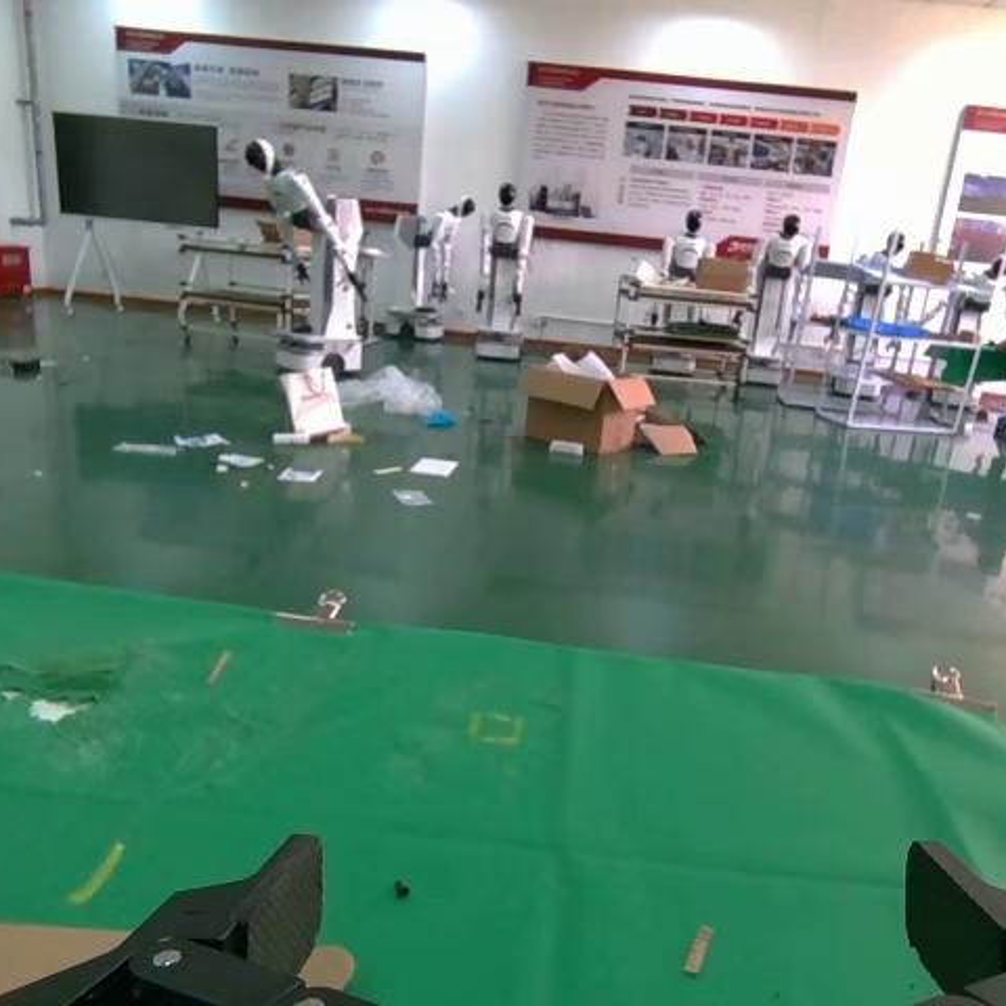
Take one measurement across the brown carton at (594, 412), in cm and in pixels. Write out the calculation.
True size: about 56.2 cm
Endpoints: (530, 404), (636, 418)
Size in pixels = sqrt((636 - 530)^2 + (418 - 404)^2) = 107 px
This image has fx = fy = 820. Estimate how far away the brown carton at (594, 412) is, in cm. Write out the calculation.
Distance from the camera = focal length * true size / size in pixels = 820 * 56.2 / 107 = 430.7 cm
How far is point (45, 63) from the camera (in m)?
6.957
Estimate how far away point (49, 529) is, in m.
2.733
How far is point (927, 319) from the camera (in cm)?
590.8
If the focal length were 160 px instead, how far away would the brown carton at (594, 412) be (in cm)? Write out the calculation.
Distance from the camera = focal length * true size / size in pixels = 160 * 56.2 / 107 = 84.0 cm
